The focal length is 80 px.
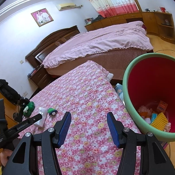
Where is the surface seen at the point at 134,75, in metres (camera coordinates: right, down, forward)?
(0.129, -0.034, 0.202)

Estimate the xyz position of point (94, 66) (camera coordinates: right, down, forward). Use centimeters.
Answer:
(2.8, -8.6, 33.0)

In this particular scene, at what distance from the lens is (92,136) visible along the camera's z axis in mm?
143

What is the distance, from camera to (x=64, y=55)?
1145 millimetres

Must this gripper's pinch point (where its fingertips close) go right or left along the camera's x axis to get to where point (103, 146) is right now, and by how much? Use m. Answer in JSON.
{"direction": "right", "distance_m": 0.023}

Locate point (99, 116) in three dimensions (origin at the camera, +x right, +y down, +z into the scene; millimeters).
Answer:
(25, 62, 167)

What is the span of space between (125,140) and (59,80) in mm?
391

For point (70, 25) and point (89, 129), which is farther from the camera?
point (70, 25)

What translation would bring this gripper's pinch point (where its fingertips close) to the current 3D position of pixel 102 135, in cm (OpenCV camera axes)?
(2.3, 4.6, 0.7)

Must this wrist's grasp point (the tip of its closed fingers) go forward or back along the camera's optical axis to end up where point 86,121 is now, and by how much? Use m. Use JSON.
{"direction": "forward", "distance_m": 0.047}

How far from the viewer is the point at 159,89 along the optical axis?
0.783ft

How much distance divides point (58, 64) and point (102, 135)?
1.31 m

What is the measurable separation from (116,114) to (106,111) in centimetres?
2.3

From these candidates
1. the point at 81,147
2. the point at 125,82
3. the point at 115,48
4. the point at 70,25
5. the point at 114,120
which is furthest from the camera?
the point at 70,25

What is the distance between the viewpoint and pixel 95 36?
125.9cm

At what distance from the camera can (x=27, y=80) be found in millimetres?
1700

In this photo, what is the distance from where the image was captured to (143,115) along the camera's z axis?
268 millimetres

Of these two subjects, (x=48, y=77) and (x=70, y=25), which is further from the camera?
(x=70, y=25)

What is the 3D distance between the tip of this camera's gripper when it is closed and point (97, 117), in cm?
4.8

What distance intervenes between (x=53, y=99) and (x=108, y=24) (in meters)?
3.12

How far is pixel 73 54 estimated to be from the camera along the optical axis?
1008 millimetres

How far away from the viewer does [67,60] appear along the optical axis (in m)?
1.06

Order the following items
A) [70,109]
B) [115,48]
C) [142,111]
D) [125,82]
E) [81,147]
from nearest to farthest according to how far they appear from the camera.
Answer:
[81,147] → [125,82] → [70,109] → [142,111] → [115,48]

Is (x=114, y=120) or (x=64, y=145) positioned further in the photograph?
(x=64, y=145)

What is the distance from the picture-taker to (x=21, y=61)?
150.9 centimetres

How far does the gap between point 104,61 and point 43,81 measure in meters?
1.52

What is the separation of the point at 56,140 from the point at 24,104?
1.486 feet
